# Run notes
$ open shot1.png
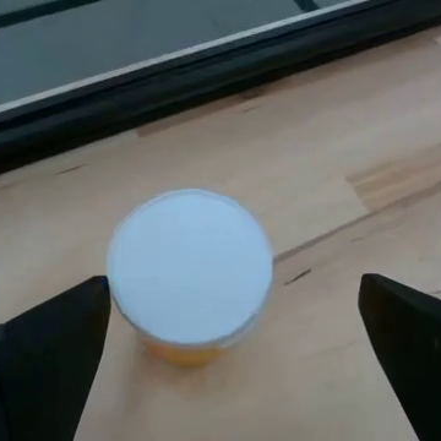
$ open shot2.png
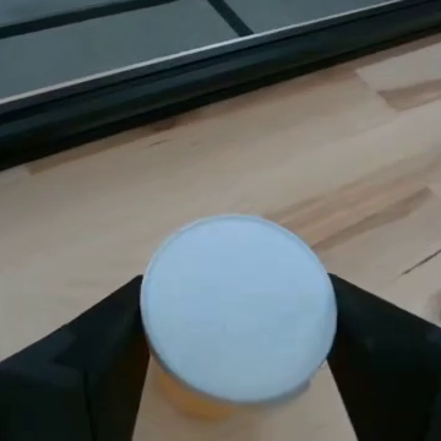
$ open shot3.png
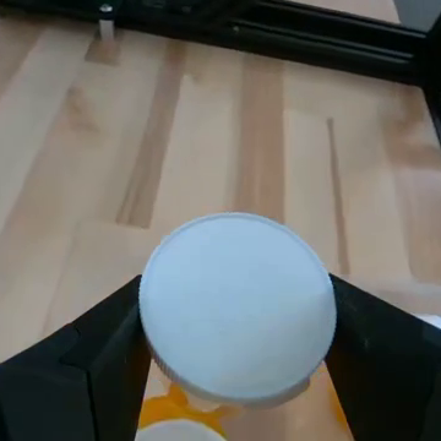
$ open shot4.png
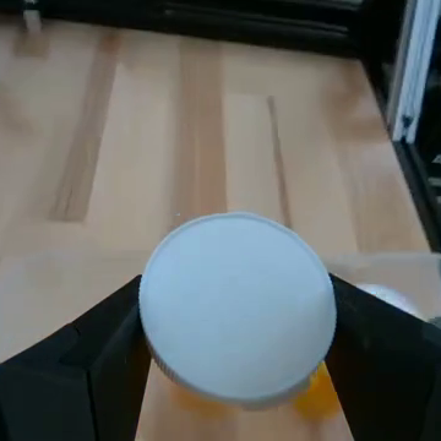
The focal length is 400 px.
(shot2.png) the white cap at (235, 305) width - 4.3 centimetres
